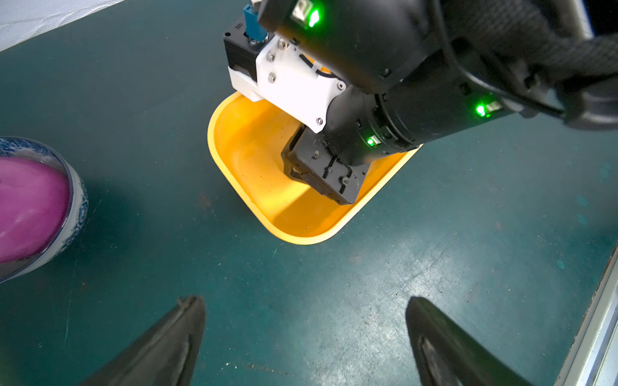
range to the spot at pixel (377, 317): 0.242 m
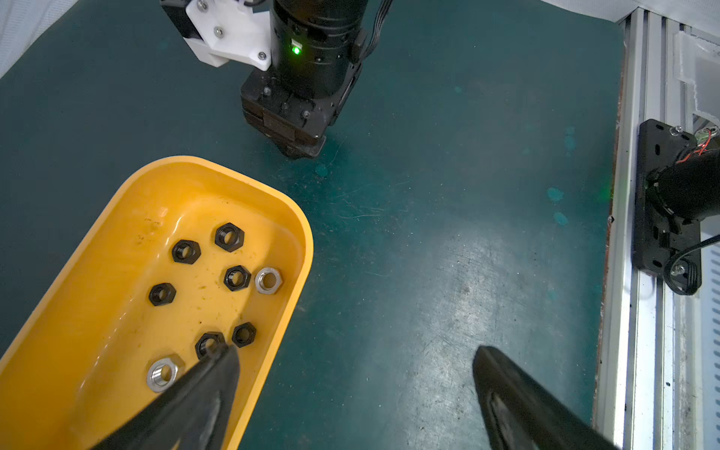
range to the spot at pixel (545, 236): 0.285 m
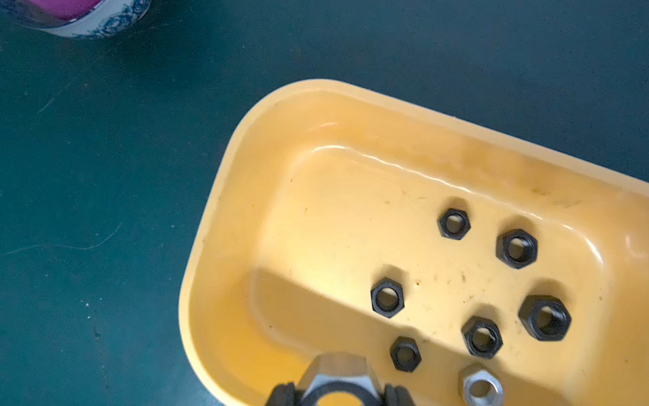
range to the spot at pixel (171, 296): 0.242 m
